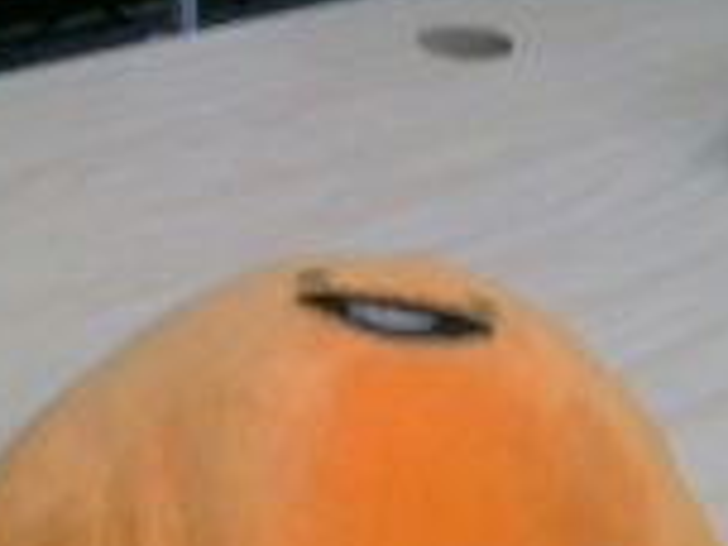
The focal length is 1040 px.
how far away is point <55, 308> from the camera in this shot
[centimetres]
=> 32.4 cm.
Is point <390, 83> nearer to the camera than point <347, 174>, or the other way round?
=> Point <347, 174>.
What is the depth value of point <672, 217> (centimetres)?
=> 39.6 cm.
